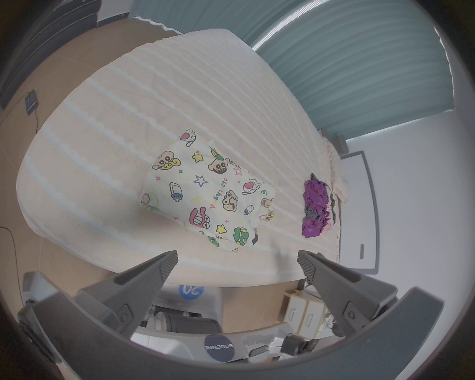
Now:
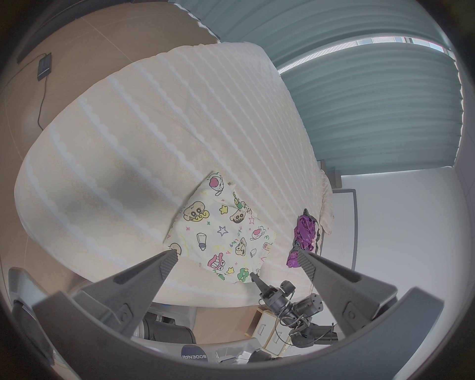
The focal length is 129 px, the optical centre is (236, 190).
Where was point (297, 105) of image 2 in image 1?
[281, 77]
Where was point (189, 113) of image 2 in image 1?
[157, 88]
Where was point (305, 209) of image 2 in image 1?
[312, 174]
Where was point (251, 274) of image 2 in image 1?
[256, 239]
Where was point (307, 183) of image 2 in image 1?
[309, 148]
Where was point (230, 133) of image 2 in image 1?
[203, 99]
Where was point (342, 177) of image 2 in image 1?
[347, 141]
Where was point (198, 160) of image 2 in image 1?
[170, 123]
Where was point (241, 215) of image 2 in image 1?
[223, 164]
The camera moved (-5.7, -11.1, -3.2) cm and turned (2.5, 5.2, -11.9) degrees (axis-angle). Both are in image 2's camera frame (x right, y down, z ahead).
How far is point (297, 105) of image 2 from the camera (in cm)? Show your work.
Same point in image 1: (281, 77)
Lens distortion: too large to triangulate
Depth by eye ≈ 126.0 cm
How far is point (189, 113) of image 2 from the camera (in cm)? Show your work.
Same point in image 1: (157, 88)
Lens distortion: too large to triangulate
Depth by eye ≈ 27.9 cm
